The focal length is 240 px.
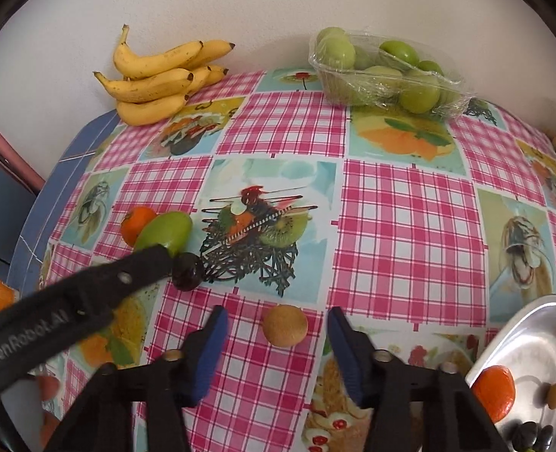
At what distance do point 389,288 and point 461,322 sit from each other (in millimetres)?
62

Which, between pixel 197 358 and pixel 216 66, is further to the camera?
pixel 216 66

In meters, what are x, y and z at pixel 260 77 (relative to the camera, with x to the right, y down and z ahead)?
(-0.025, -0.224, 0.302)

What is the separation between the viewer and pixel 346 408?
10.6 centimetres

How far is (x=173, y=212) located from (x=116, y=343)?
0.129 meters

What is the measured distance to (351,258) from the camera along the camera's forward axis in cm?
15.2

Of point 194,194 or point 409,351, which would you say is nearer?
point 409,351

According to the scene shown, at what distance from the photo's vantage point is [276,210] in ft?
0.591

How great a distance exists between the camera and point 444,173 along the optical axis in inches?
6.54

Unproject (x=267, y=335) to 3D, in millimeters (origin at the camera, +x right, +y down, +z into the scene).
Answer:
(-6, 63, 124)

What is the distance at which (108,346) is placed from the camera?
0.494 ft

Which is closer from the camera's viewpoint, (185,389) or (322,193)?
(185,389)

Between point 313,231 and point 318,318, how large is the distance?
61 millimetres

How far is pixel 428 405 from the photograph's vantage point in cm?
5.0

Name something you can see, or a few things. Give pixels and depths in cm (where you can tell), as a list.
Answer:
- plain white wall (270, 14)
- metal dish (529, 339)
- table (403, 224): 15.4 cm

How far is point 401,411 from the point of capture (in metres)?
0.043

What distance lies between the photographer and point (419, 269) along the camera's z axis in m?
0.138

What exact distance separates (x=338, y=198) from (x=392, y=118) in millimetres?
127
